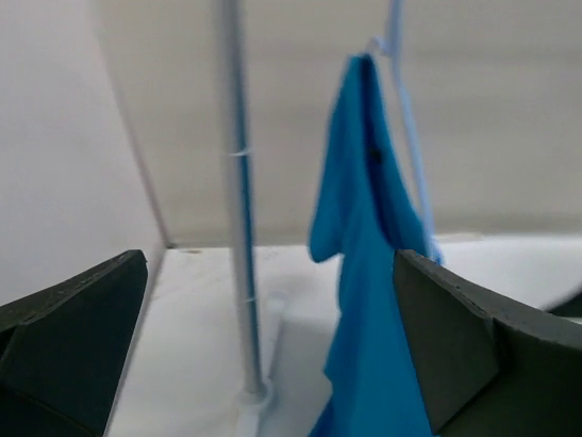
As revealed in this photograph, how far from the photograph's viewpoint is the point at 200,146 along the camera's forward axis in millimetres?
727

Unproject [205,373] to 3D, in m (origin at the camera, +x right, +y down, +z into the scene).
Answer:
(-0.130, 0.236, 0.633)

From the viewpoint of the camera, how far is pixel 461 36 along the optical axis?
60.9 centimetres

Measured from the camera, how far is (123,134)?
700 mm

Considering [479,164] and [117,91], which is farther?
[479,164]

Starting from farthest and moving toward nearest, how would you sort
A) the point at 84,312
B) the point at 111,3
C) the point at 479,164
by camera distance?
the point at 479,164 → the point at 111,3 → the point at 84,312

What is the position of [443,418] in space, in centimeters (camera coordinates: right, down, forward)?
(3.9, 5.1, 10.7)

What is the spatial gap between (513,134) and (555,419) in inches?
30.08

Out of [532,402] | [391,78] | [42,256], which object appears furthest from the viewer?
[391,78]

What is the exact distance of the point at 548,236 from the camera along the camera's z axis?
831mm

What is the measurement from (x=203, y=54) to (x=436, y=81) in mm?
366

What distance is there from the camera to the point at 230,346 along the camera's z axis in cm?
66.6

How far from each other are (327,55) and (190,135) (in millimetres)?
264

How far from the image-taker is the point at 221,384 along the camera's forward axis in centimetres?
62.1

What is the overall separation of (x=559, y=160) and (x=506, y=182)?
0.09 metres

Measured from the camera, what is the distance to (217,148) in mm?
731

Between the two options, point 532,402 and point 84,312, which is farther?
point 84,312

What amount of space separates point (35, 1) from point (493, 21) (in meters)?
0.60

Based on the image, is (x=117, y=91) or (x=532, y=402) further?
(x=117, y=91)

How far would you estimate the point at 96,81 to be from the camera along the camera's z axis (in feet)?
1.99

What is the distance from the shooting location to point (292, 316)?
0.70m

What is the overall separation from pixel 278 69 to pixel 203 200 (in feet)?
0.97

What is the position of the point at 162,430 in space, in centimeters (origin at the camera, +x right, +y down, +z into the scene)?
(-17.9, 29.3, 57.4)
